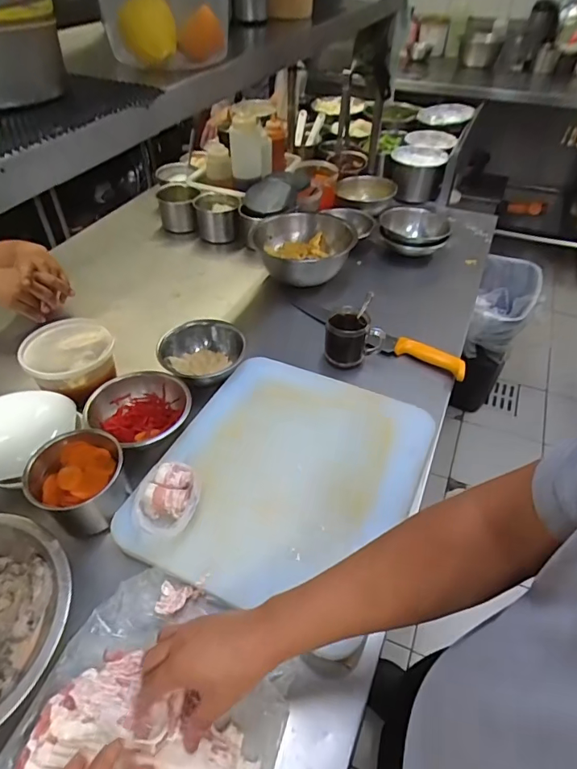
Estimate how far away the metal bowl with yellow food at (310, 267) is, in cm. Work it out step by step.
Endpoints: (251, 241), (357, 241)
Actual span ≈ 24.4 cm
Apparent span = 357 − 251 = 106 px
Focal length ≈ 470 px
Distance from the camera = focal length × actual span / apparent span = 470 × 24.4 / 106 = 108.2 cm
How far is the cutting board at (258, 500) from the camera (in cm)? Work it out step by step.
Endpoints: (365, 389), (200, 588)
Actual span ≈ 36.8 cm
Apparent span = √((365 − 200)² + (588 − 389)²) = 259 px
Distance from the camera = focal length × actual span / apparent span = 470 × 36.8 / 259 = 66.8 cm
